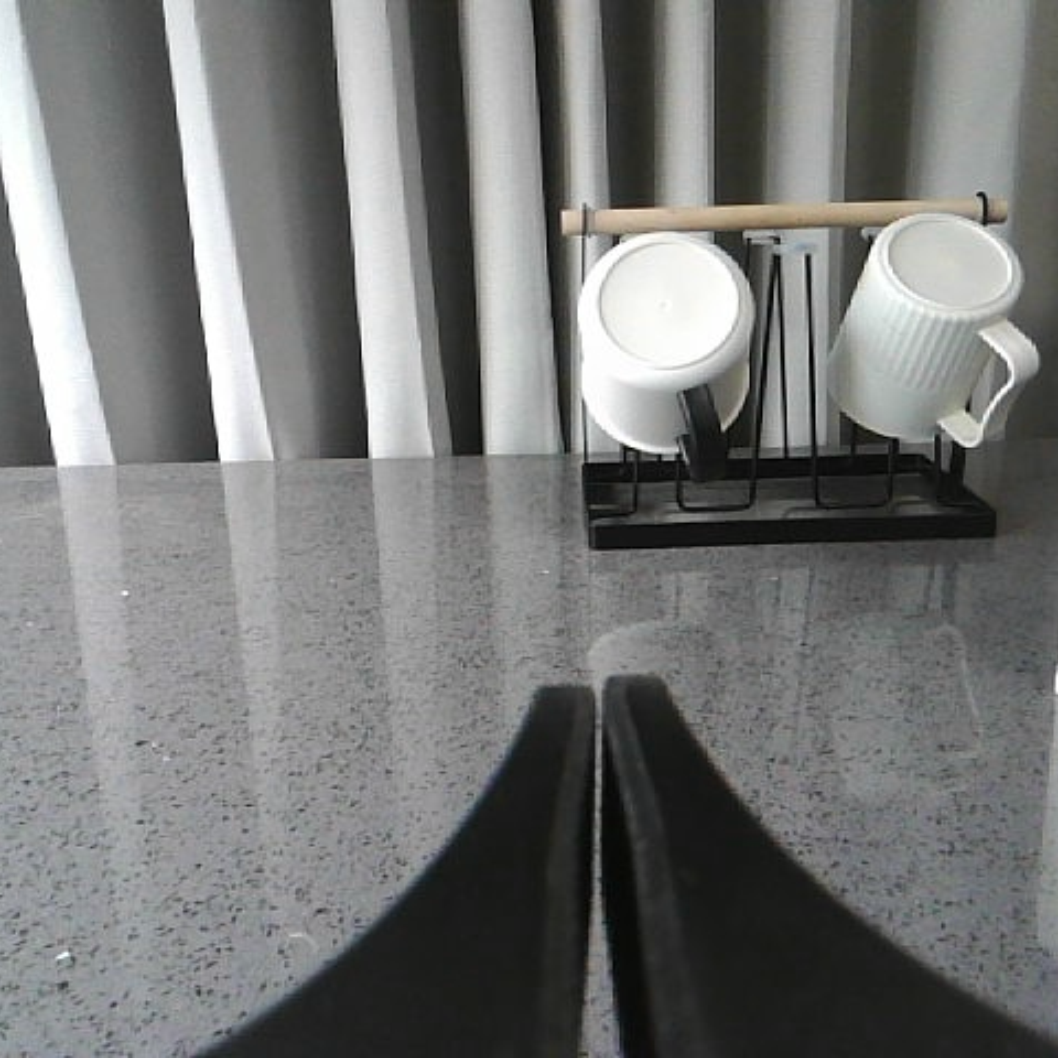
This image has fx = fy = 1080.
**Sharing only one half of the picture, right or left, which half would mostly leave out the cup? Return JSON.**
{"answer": "left"}

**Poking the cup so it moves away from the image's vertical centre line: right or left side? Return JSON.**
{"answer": "left"}

